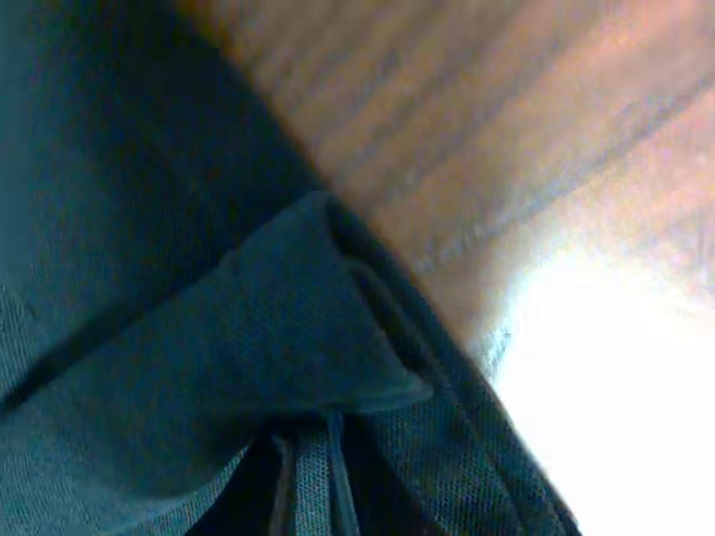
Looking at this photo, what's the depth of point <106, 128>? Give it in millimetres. Around 80 millimetres
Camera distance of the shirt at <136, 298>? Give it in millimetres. Around 91 millimetres
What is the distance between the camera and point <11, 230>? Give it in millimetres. Around 88 millimetres
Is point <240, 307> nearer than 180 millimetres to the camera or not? Yes
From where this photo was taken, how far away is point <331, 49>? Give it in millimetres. Around 75 millimetres
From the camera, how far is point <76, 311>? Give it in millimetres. Around 93 millimetres
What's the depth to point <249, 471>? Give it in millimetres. Around 68 millimetres
